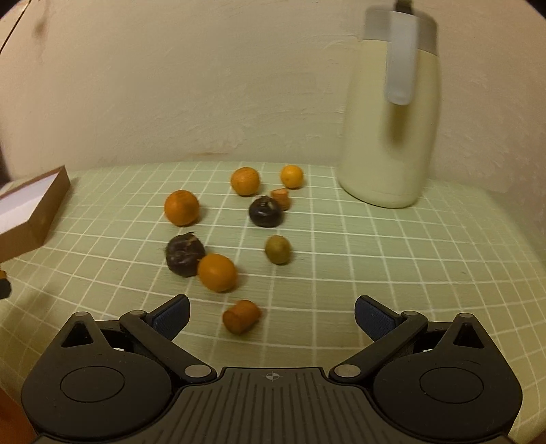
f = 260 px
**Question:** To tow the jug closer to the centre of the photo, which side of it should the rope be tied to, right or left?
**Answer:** Left.

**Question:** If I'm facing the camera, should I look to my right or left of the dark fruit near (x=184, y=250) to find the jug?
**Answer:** Left.

